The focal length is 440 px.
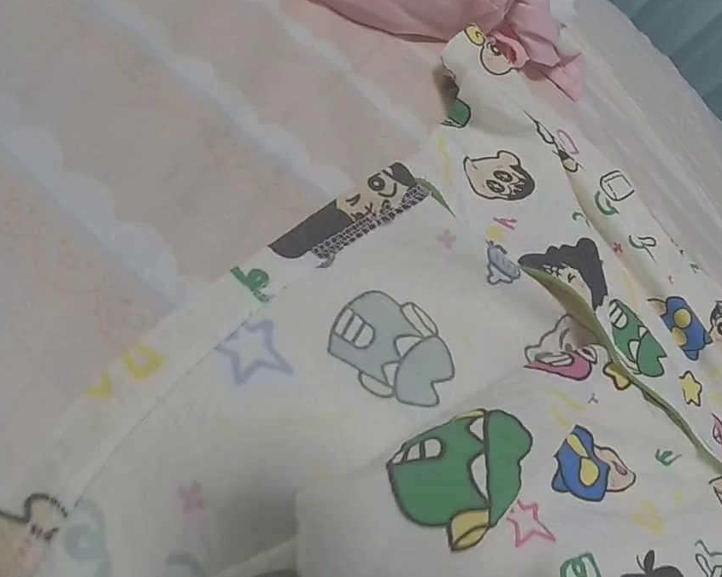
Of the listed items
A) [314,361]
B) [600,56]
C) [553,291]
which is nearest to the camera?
[314,361]

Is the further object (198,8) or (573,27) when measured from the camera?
(573,27)

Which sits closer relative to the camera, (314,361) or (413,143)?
(314,361)

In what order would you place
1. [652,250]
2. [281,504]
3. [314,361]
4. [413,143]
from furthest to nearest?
[652,250] → [413,143] → [314,361] → [281,504]

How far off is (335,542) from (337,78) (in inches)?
8.39

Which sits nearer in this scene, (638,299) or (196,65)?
(196,65)

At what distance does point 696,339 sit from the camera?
0.229 meters

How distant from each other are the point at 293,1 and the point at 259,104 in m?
0.106

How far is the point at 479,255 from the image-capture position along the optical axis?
7.56 inches

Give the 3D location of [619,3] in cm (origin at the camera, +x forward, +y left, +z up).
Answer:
(110.0, -71.4, 92.2)

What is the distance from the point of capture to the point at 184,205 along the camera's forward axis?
0.155 metres

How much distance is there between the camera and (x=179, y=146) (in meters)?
0.167

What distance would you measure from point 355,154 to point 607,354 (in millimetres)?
151

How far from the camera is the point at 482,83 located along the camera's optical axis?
10.05 inches

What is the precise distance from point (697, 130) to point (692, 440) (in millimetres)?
731

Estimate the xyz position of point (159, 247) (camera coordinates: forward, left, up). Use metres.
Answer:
(0.143, 0.064, 0.014)

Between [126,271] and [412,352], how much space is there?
0.312 feet

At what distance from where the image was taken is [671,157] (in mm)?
444

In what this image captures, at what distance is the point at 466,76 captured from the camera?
258 mm

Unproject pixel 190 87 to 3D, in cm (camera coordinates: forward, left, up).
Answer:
(18.4, 7.4, 8.3)

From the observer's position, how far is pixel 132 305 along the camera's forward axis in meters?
0.130

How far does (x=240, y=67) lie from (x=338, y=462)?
0.581 ft

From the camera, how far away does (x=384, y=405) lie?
139mm
